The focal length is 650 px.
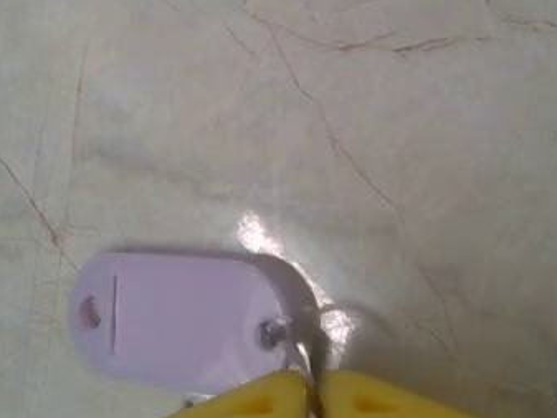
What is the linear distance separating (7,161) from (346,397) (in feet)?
0.294

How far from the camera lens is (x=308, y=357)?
100mm

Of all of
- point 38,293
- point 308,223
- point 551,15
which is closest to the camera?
point 551,15

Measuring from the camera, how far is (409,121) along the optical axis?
0.298 feet

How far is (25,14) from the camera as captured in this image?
13.0 cm

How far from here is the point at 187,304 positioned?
11.0 cm

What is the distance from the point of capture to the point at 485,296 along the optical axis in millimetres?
87

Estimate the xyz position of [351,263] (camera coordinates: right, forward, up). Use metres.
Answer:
(0.011, 0.097, -0.008)

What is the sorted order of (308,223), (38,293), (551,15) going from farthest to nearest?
1. (38,293)
2. (308,223)
3. (551,15)

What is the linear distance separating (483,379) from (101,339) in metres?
0.068

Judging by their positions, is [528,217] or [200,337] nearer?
[528,217]

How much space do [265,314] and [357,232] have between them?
0.020 metres

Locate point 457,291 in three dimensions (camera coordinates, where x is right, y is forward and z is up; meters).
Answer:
(0.025, 0.089, -0.011)

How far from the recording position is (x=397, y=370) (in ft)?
0.309

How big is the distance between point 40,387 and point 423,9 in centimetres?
10.3

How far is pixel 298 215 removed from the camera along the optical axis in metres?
0.101

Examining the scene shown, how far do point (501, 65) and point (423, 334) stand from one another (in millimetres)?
39

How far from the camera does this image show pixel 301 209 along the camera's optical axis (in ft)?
0.330

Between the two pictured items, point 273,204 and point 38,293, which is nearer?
point 273,204

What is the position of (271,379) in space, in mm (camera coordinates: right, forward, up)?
(-1, 88, -22)

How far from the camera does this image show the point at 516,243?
3.33 inches

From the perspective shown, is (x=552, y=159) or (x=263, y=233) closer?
(x=552, y=159)

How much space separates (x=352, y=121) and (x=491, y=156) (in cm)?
2.1
